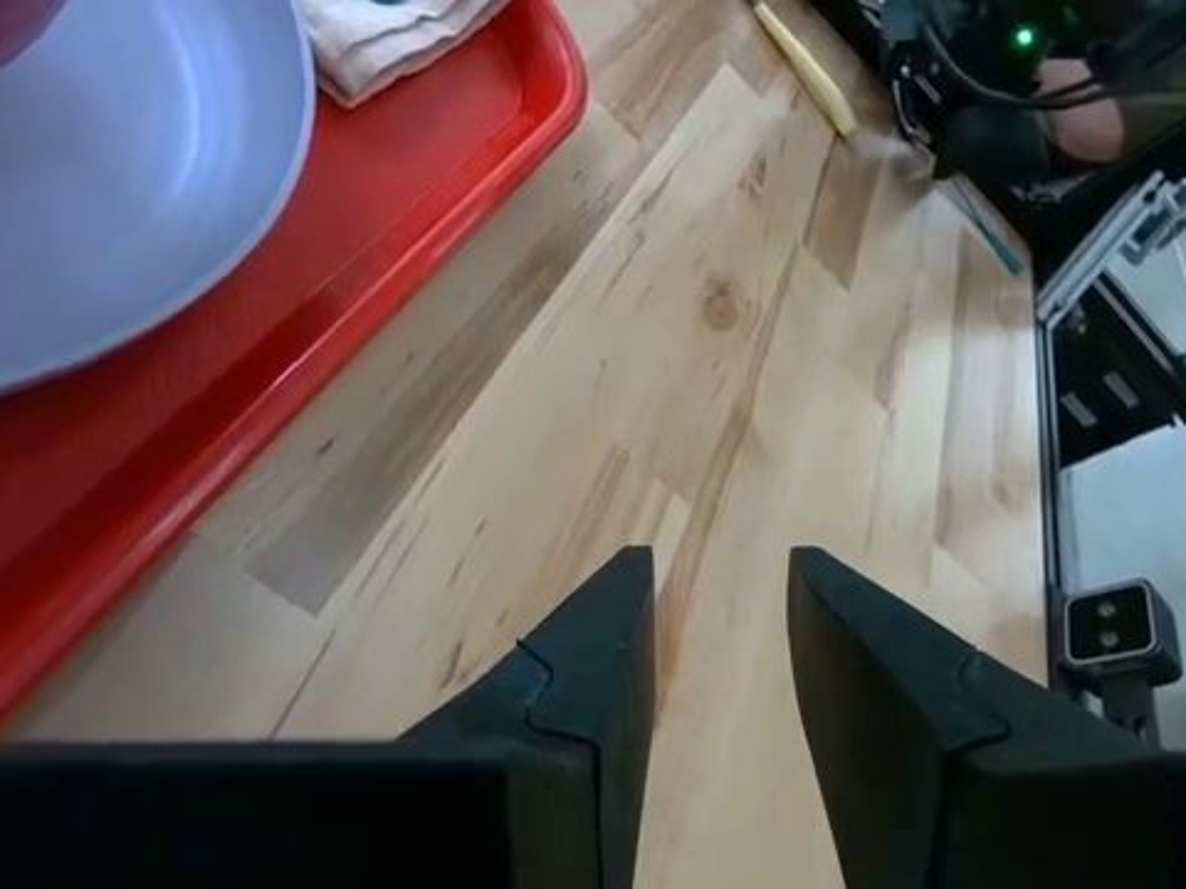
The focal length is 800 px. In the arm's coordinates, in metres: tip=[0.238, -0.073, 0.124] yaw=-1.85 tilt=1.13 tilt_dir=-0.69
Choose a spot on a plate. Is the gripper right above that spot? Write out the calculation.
Plate: pixel (77, 193)
Where the gripper would land: (355, 777)
Gap right in the image: about -0.106 m
Gap up in the image: about 0.123 m
Image right, in the arm's axes = (cos(yaw), sin(yaw)) = (cos(-1.85), sin(-1.85)) = (-0.276, -0.961)
Image up, in the arm's axes = (-sin(yaw), cos(yaw)) = (0.961, -0.276)
Move = gap right * image right + gap up * image up = -0.106 * (-0.276, -0.961) + 0.123 * (0.961, -0.276) = (0.147, 0.068) m
New position = tip + move = (0.238, -0.073) + (0.147, 0.068) = (0.385, -0.005) m
Length of the move = sqrt(0.147^2 + 0.068^2) = 0.162 m
Lined up (within 0.02 m)? 0.162 >= 0.02, so no
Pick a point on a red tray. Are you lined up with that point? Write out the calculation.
Red tray: pixel (35, 492)
Where the gripper would land: (355, 777)
Gap right in the image: about -0.084 m
Gap up in the image: about 0.047 m
Image right, in the arm's axes = (cos(yaw), sin(yaw)) = (cos(-1.85), sin(-1.85)) = (-0.276, -0.961)
Image up, in the arm's axes = (-sin(yaw), cos(yaw)) = (0.961, -0.276)
Move = gap right * image right + gap up * image up = -0.084 * (-0.276, -0.961) + 0.047 * (0.961, -0.276) = (0.068, 0.068) m
New position = tip + move = (0.238, -0.073) + (0.068, 0.068) = (0.306, -0.005) m
Length of the move = sqrt(0.068^2 + 0.068^2) = 0.096 m
Lined up (within 0.02 m)? 0.096 >= 0.02, so no
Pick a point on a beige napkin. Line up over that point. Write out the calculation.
Beige napkin: pixel (381, 40)
Where the gripper would land: (355, 777)
Gap right in the image: about -0.056 m (measured in the arm's xy plane; from this camera angle, the point appears right of the landing spot)
Gap up in the image: about 0.238 m
Image right, in the arm's axes = (cos(yaw), sin(yaw)) = (cos(-1.85), sin(-1.85)) = (-0.276, -0.961)
Image up, in the arm's axes = (-sin(yaw), cos(yaw)) = (0.961, -0.276)
Move = gap right * image right + gap up * image up = -0.056 * (-0.276, -0.961) + 0.238 * (0.961, -0.276) = (0.244, -0.012) m
New position = tip + move = (0.238, -0.073) + (0.244, -0.012) = (0.482, -0.085) m
Length of the move = sqrt(0.244^2 + (-0.012)^2) = 0.244 m
Lined up before moving (within 0.02 m)? 0.244 >= 0.02, so no
